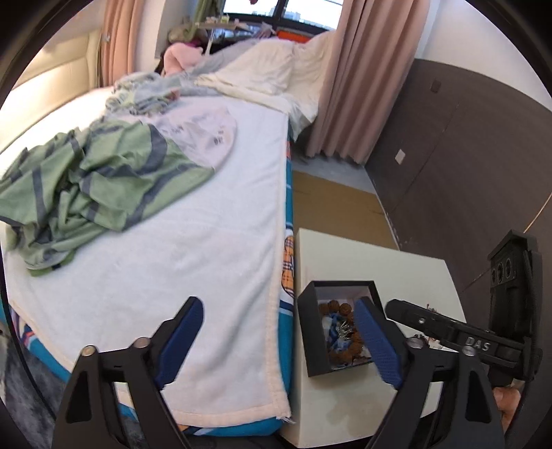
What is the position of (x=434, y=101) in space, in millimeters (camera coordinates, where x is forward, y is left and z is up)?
(838, -987, 875)

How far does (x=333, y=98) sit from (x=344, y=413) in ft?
5.231

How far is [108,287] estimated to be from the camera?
0.228 meters

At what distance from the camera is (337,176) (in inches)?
60.03

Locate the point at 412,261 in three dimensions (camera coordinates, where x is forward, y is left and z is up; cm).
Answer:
(42.4, -31.5, -5.0)

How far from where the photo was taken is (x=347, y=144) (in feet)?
5.039

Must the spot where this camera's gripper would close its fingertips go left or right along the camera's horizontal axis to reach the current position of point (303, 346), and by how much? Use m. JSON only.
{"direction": "right", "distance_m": 0.035}

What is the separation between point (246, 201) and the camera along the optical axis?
409 mm

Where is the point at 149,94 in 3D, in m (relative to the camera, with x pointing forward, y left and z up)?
(0.585, 0.512, 0.586)

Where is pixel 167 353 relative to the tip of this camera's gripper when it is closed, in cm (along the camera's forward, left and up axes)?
(-6.5, 4.2, -0.9)

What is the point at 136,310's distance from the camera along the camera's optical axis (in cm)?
22.5

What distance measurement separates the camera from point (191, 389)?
18.4 cm

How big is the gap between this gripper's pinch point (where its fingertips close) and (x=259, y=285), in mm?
170

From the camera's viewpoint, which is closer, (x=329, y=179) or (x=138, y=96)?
(x=138, y=96)

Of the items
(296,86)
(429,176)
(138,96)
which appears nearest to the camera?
(138,96)

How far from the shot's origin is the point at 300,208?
116.0 cm

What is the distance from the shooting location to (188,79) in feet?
3.193

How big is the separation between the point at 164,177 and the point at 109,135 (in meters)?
0.194

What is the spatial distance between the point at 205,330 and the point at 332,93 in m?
1.519

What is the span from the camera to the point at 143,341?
0.066 metres

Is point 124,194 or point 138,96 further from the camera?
point 138,96

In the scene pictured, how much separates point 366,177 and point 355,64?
0.952 metres

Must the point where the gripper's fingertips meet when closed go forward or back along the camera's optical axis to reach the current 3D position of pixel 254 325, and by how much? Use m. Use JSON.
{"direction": "forward", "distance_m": 0.128}

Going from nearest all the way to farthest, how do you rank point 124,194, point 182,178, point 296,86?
point 124,194 → point 182,178 → point 296,86

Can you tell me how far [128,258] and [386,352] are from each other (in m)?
0.335

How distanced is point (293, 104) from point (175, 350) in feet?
4.119

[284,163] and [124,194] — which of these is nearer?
[124,194]
